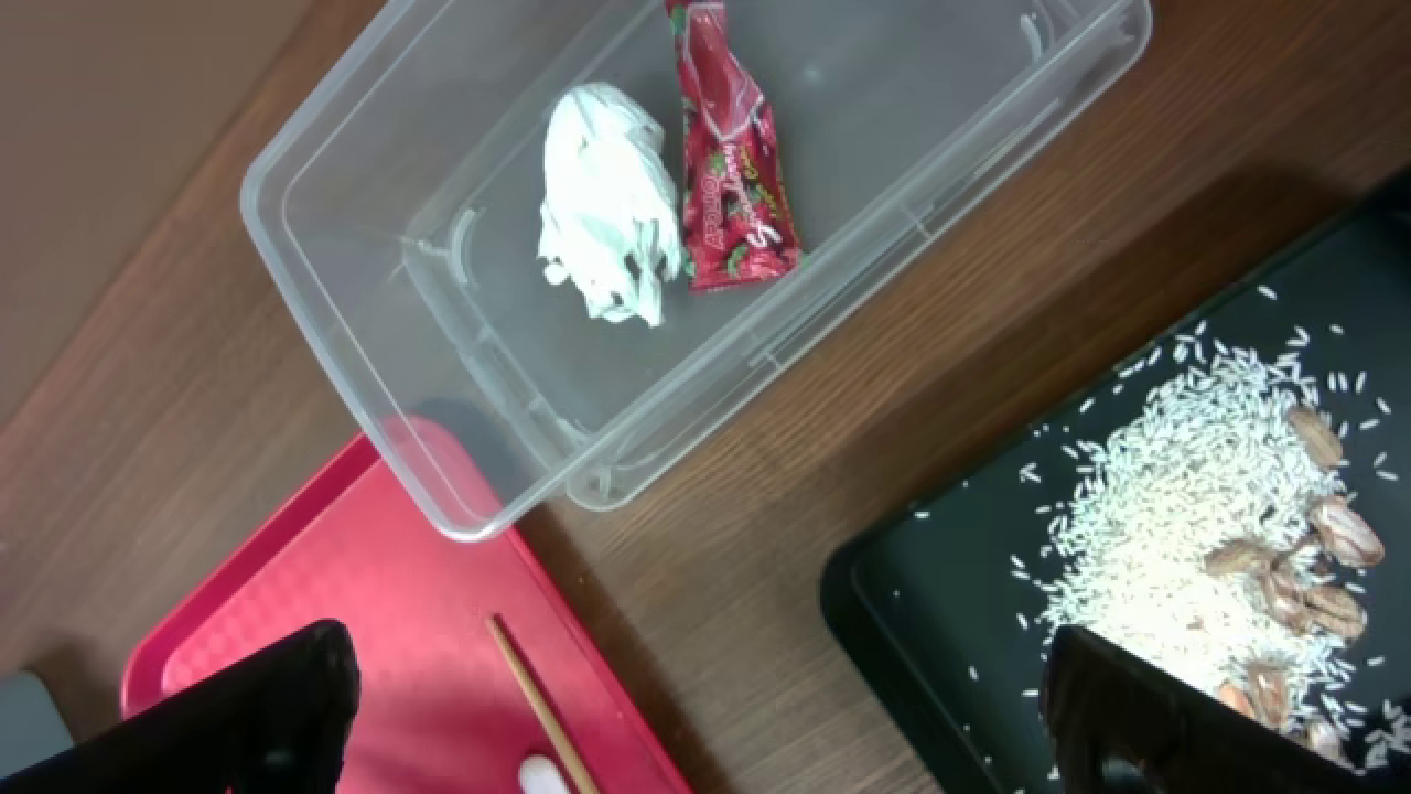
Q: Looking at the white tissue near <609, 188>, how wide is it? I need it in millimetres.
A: 60 millimetres
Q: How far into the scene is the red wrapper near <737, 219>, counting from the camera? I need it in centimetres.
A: 31.1 centimetres
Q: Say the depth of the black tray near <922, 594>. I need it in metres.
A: 0.305 metres
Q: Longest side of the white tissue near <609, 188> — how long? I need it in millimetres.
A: 100 millimetres
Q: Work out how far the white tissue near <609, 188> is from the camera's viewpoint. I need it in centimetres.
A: 31.7 centimetres
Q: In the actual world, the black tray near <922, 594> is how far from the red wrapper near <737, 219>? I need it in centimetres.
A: 18.0 centimetres
